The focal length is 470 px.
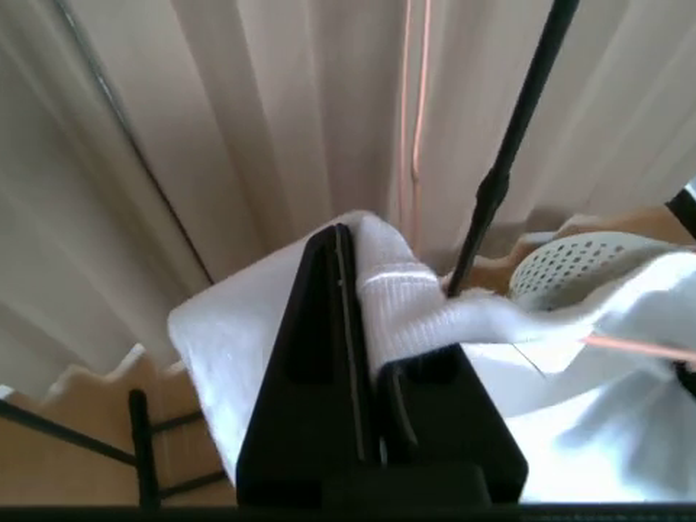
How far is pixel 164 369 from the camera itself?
4.326ft

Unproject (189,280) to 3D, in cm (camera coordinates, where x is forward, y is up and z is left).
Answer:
(102.7, -4.3, 35.5)

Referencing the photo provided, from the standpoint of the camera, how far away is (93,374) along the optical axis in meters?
1.290

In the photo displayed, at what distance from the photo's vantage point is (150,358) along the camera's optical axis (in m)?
1.298

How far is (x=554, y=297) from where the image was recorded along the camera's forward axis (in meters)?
1.300

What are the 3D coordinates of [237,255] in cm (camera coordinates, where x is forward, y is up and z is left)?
(102.8, 1.2, 24.7)

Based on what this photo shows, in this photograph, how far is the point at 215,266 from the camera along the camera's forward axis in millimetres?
1015

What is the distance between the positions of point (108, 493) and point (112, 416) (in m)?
0.192

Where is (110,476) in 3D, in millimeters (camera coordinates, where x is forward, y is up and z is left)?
(1194, -570, 628)

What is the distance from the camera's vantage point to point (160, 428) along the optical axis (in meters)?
1.216

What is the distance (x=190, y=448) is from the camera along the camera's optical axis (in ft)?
3.934

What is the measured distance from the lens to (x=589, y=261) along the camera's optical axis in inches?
47.09

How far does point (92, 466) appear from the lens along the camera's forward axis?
121.2 centimetres
